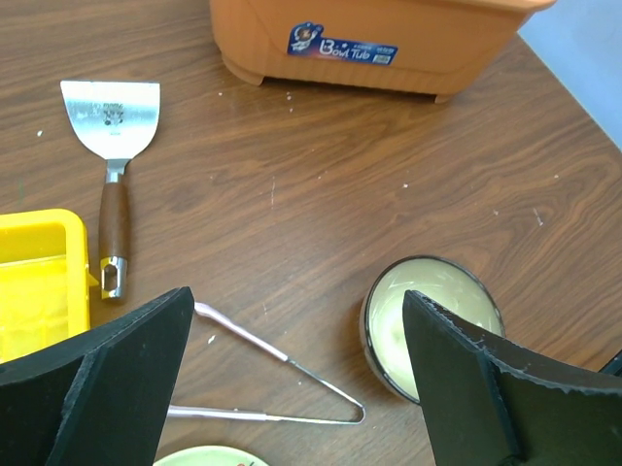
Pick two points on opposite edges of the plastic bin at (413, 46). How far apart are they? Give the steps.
Actual size ~ 32.3 cm
Edge pixels: (221, 50), (500, 50)
Size in the image = 500 - 221 = 279 px
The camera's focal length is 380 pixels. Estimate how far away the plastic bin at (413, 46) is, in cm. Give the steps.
Depth = focal length * actual size / size in the image = 380 * 32.3 / 279 = 44.0 cm
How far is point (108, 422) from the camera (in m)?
0.09
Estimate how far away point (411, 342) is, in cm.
13.5
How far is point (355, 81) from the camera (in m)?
0.46
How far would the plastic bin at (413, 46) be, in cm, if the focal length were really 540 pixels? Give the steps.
Depth = focal length * actual size / size in the image = 540 * 32.3 / 279 = 62.5 cm
